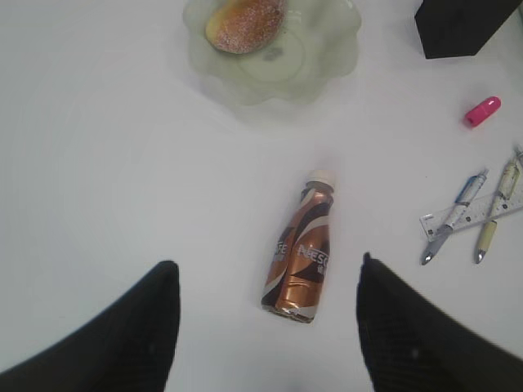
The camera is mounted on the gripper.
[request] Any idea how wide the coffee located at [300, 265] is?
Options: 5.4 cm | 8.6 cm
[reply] 5.4 cm
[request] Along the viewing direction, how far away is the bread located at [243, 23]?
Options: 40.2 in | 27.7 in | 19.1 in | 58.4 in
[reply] 19.1 in
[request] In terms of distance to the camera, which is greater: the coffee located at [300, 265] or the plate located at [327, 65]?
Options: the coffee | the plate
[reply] the plate
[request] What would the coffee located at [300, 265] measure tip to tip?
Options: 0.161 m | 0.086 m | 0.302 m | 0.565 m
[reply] 0.161 m
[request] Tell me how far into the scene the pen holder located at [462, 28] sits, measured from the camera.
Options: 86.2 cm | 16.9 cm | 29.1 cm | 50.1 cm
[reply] 50.1 cm
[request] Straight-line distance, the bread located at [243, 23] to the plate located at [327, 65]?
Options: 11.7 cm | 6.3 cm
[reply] 11.7 cm
